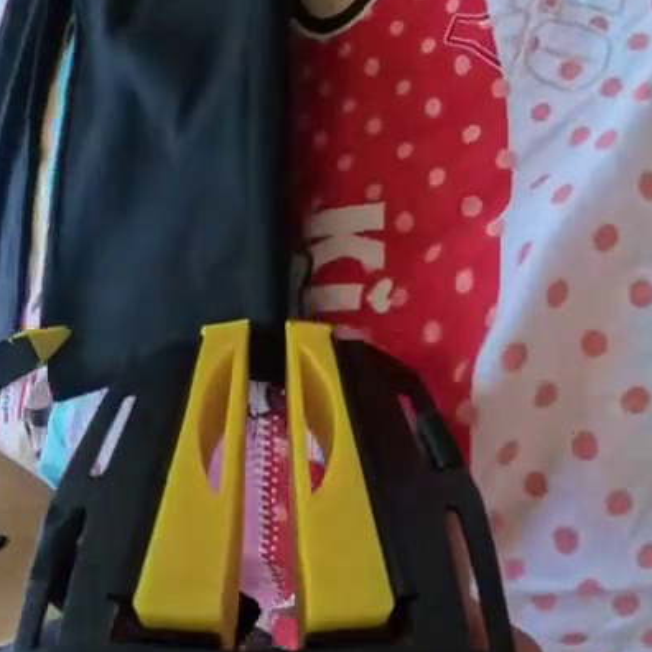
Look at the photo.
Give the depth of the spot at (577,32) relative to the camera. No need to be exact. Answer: It's about 12 cm away.
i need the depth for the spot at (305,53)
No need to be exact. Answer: About 19 cm from the camera.
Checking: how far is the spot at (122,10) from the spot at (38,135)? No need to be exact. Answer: Straight line: 20 cm.
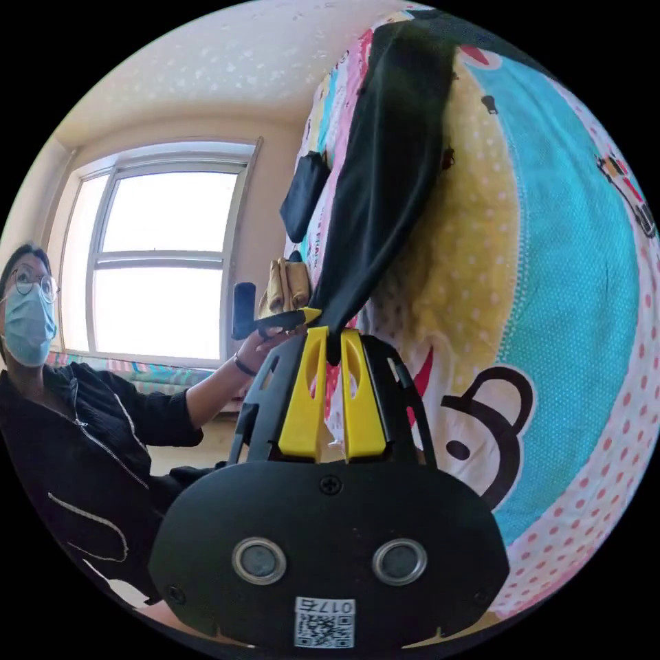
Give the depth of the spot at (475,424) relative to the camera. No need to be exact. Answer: It's about 10 cm away.
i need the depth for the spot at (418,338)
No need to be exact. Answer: About 15 cm from the camera.
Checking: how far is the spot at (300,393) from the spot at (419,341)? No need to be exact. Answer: Straight line: 12 cm.
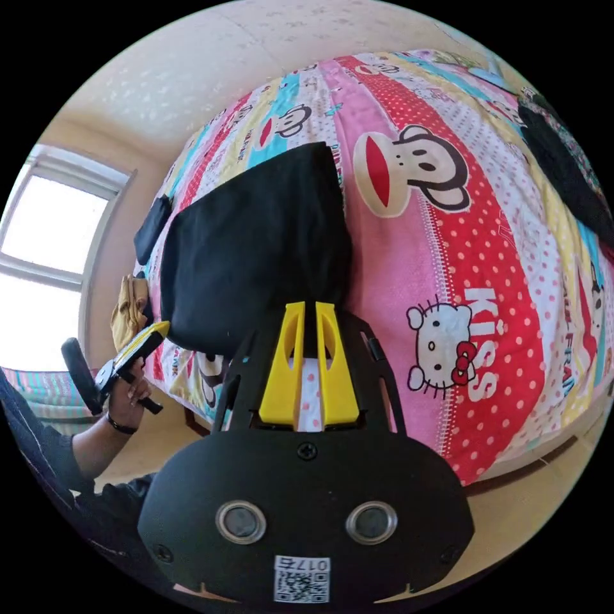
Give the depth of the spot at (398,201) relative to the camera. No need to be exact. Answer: It's about 16 cm away.
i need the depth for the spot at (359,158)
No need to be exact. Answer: About 19 cm from the camera.
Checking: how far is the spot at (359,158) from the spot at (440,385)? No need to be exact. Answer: Straight line: 28 cm.
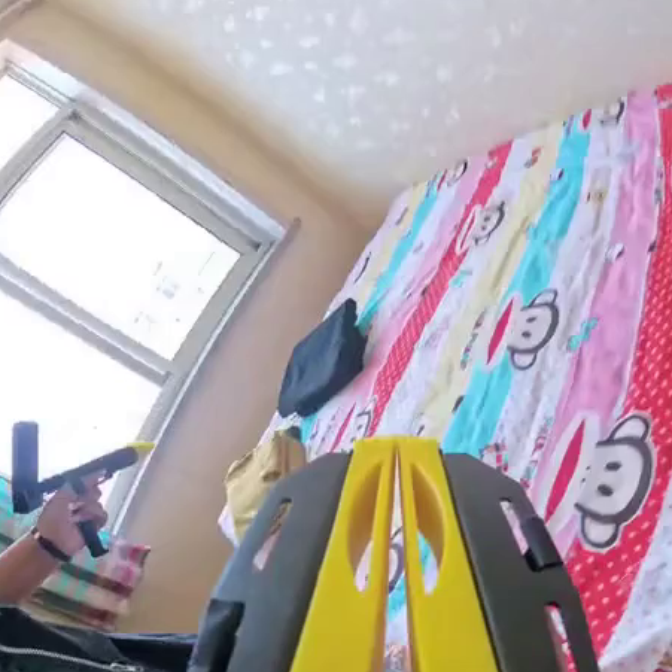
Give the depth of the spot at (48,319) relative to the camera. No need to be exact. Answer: It's about 157 cm away.
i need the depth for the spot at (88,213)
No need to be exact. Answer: About 173 cm from the camera.
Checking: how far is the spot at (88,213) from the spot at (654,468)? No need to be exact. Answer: Straight line: 214 cm.
